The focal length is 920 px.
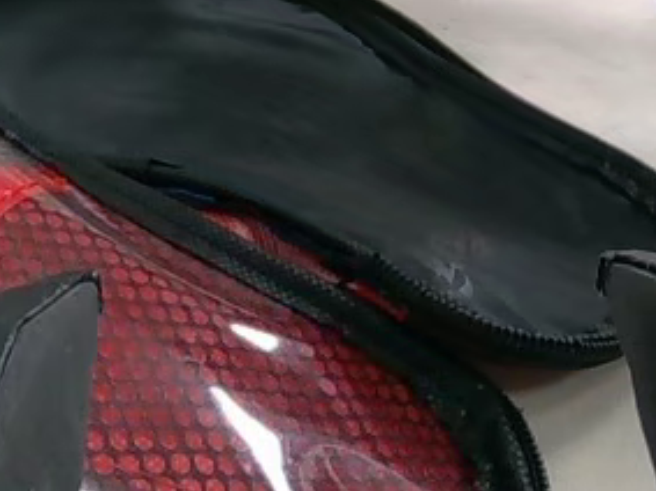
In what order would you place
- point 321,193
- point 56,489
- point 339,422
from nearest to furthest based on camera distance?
point 56,489, point 339,422, point 321,193

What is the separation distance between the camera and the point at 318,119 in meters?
0.281

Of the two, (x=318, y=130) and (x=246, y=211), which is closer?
(x=246, y=211)

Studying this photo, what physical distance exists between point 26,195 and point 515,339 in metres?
0.104

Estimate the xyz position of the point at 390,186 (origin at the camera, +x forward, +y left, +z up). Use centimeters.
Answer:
(25.6, -1.7, 1.7)

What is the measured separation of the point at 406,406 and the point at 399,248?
0.176ft

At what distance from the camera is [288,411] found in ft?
0.556

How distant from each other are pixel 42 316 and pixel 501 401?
11.6 centimetres

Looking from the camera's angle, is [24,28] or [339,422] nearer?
[339,422]

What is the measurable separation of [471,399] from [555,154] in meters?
0.122

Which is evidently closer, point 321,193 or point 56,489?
point 56,489

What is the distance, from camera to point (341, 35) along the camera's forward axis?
32.7 cm

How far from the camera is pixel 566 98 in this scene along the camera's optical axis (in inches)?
13.11

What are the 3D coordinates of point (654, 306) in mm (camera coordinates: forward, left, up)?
(98, -34, -6)

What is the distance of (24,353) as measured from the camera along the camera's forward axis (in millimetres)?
76

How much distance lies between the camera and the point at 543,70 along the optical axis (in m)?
0.347

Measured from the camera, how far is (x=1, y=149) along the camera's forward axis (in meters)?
0.202

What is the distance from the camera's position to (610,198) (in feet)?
0.879

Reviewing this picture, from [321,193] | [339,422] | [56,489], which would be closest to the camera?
[56,489]

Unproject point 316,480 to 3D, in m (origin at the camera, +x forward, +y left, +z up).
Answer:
(0.159, 0.002, -0.040)

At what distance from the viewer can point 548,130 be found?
0.282 metres

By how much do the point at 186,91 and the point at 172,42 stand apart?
0.105 ft

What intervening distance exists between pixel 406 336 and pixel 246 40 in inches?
6.30
